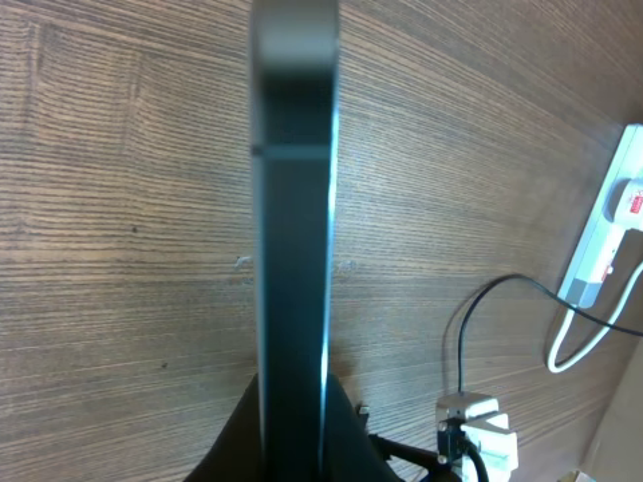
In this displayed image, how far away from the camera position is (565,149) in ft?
1.369

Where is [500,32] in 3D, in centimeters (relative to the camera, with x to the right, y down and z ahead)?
(12.4, -14.5, 30.8)

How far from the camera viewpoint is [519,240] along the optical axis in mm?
419

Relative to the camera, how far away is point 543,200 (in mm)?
423

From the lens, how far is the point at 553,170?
0.417 meters

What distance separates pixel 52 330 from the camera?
0.189 m

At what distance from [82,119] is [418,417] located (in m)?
0.377

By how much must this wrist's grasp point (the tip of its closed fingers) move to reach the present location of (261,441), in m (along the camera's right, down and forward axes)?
(-0.002, -0.006, -0.034)

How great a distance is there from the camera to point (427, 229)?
1.081 feet

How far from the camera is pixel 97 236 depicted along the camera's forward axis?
188 mm

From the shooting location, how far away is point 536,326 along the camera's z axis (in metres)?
0.509

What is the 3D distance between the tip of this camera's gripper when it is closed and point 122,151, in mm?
140

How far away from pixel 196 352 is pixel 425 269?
18.7cm

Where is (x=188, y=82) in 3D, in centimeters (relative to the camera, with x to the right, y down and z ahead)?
(-6.0, -7.1, 19.1)

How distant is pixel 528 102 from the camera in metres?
0.355

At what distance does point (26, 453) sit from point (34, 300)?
8.1 cm

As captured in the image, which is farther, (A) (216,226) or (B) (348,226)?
(B) (348,226)

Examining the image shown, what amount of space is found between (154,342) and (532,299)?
16.01 inches

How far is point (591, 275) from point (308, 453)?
0.526 metres

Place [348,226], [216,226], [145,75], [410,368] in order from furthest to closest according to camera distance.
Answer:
1. [410,368]
2. [348,226]
3. [216,226]
4. [145,75]

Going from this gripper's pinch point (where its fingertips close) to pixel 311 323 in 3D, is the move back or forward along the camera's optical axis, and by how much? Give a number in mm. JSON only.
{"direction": "back", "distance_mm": 42}

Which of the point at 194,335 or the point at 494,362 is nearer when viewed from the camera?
the point at 194,335

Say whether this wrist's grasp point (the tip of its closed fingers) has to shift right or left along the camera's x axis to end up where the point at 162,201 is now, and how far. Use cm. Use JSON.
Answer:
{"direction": "left", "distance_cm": 6.9}

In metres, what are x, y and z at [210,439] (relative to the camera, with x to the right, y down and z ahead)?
(-0.069, 0.125, 0.267)

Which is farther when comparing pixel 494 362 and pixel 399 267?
pixel 494 362

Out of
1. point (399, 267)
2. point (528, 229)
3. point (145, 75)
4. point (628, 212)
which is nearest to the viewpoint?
point (145, 75)

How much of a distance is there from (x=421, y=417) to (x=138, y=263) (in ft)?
1.060
